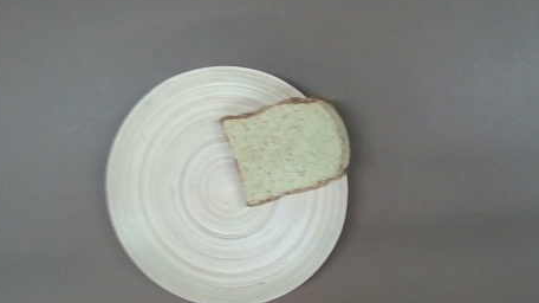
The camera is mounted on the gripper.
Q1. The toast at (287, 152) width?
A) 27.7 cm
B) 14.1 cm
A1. B

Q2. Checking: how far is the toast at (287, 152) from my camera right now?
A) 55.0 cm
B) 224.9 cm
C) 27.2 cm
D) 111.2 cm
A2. A

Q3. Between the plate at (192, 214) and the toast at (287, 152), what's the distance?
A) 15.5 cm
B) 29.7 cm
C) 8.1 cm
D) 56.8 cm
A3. A

